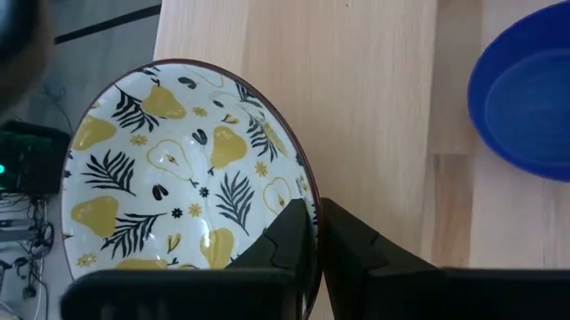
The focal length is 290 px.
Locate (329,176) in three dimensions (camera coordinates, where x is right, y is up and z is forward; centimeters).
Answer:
(2.2, -0.7, 15.1)

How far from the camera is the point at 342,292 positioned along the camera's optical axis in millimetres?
76

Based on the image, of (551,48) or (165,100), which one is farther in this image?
(551,48)

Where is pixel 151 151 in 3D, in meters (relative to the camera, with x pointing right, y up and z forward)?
(-0.069, 0.006, 0.146)

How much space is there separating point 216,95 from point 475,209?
0.753 feet

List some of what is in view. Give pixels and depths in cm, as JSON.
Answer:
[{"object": "patterned bowl", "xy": [183, 192], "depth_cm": 15.2}]

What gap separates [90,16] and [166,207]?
1750 mm

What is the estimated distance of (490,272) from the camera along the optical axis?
0.04m

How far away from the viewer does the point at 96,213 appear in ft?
0.46

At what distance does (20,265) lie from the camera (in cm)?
140.5

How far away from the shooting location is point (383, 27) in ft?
0.49

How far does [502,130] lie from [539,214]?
2.75 inches

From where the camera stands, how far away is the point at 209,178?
148 mm

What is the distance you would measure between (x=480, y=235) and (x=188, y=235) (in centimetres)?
22.7

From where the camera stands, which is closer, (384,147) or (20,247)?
(384,147)

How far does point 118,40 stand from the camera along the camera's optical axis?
4.197 ft

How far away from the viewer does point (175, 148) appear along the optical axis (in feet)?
0.48

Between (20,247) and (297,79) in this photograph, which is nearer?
(297,79)
